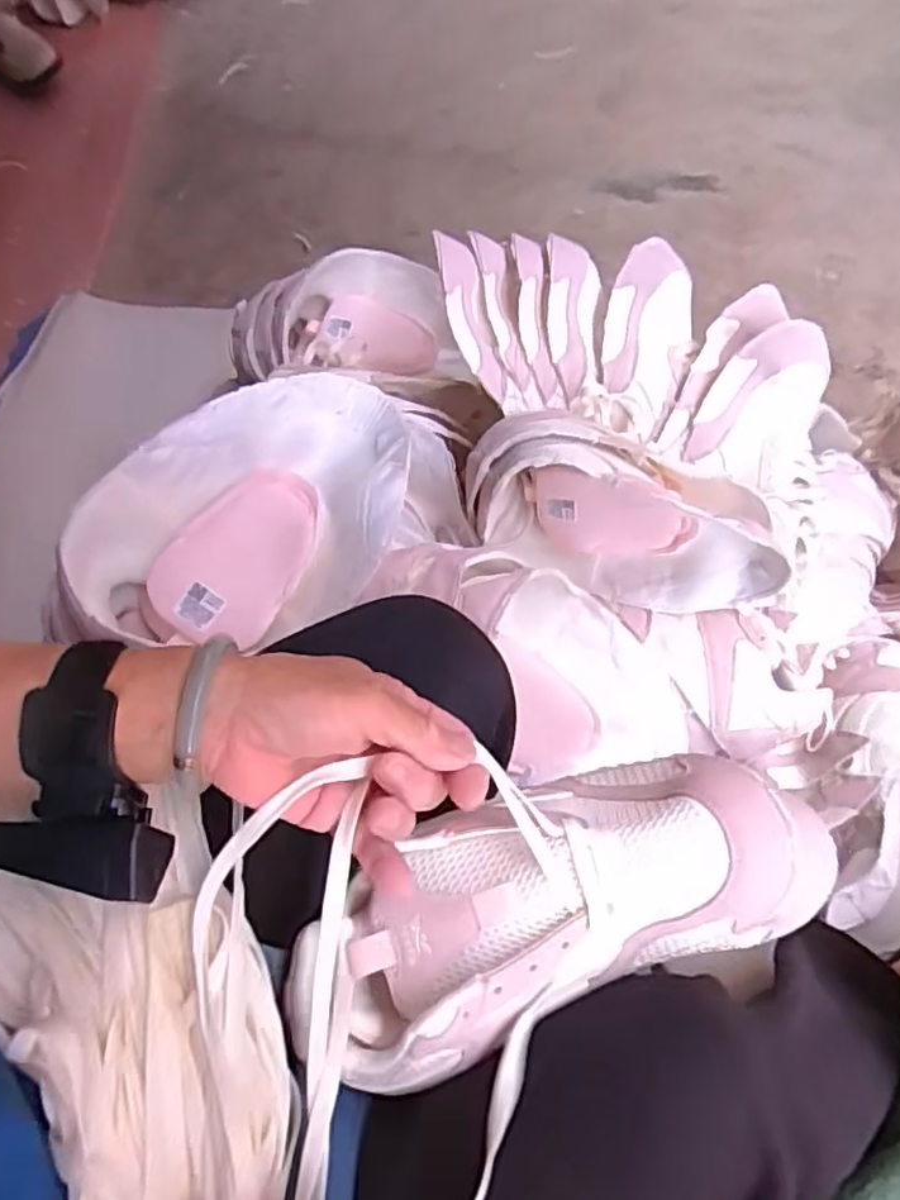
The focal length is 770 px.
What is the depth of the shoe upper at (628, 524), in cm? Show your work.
Opposite edges: (470, 455), (781, 589)
Physical span ≈ 26.1 cm
Span in the image = √((781 − 470)² + (589 − 455)²) = 339 px
Depth = focal length × physical span / span in the image = 770 × 26.1 / 339 = 59.3 cm
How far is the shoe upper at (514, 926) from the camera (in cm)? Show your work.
Opposite edges: (337, 1011), (813, 810)
Physical span ≈ 25.0 cm
Span in the image = √((813 − 337)² + (1011 − 810)²) = 517 px
Depth = focal length × physical span / span in the image = 770 × 25.0 / 517 = 37.2 cm
